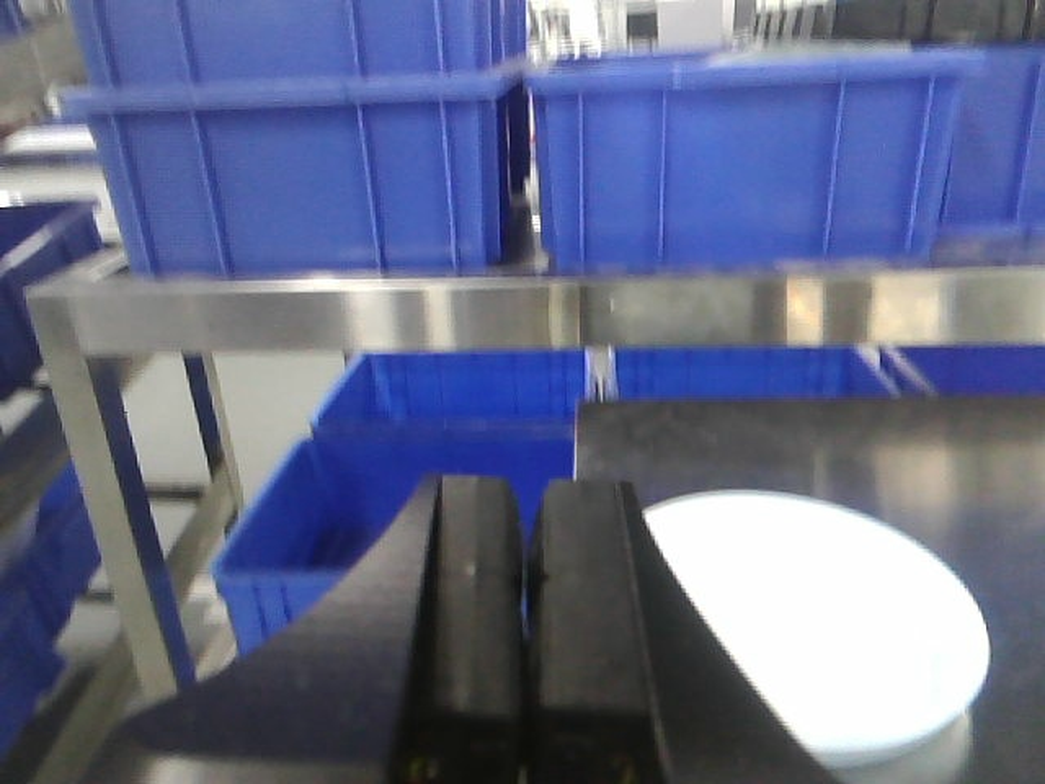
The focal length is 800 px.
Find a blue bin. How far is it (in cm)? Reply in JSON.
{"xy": [680, 162], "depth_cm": 64.8}
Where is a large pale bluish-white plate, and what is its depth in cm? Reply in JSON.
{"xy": [851, 628], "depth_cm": 40.4}
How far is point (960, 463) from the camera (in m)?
0.54
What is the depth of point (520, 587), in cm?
9.6
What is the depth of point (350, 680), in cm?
7.0
